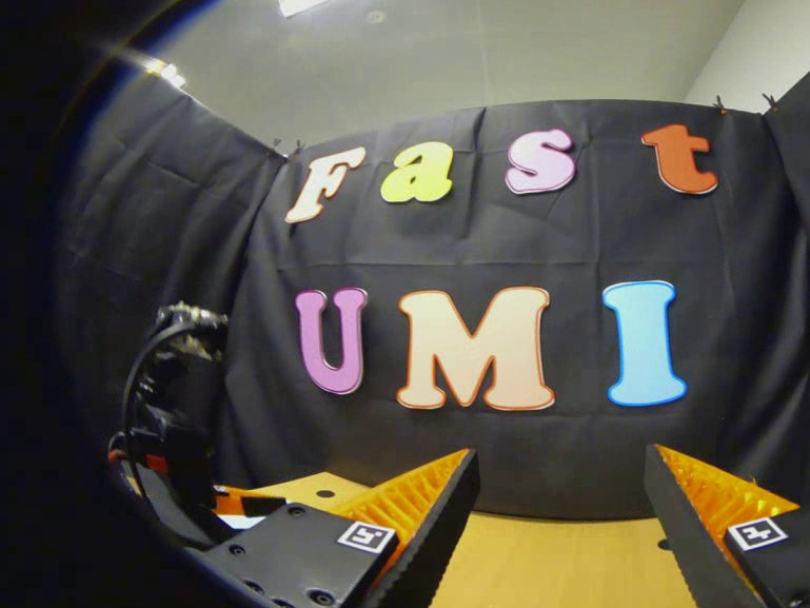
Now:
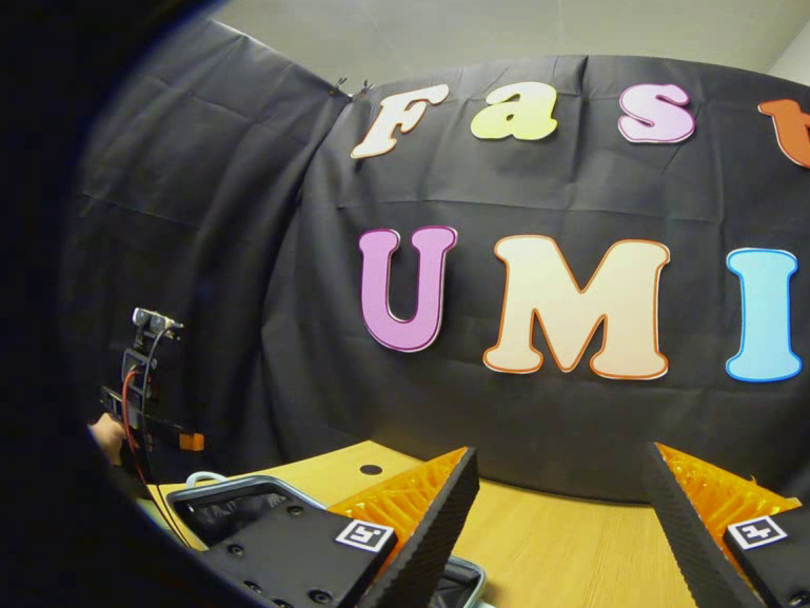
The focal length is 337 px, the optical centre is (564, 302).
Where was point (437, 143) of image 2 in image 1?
[354, 208]
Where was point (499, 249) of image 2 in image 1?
[403, 305]
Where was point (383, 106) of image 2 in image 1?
[312, 170]
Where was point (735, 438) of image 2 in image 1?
[631, 458]
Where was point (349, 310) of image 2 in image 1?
[293, 360]
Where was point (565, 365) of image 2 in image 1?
[463, 400]
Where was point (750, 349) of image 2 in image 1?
[630, 376]
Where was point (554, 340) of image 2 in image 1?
[453, 380]
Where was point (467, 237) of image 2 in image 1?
[377, 295]
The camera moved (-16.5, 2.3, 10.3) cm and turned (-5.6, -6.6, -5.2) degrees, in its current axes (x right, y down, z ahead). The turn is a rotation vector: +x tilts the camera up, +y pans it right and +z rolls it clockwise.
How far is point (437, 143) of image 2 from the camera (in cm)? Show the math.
Same point in image 1: (354, 208)
Lens distortion: too large to triangulate
Depth ≈ 78.8 cm
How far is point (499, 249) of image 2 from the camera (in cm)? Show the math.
Same point in image 1: (403, 305)
Lens distortion: too large to triangulate
Depth ≈ 71.1 cm
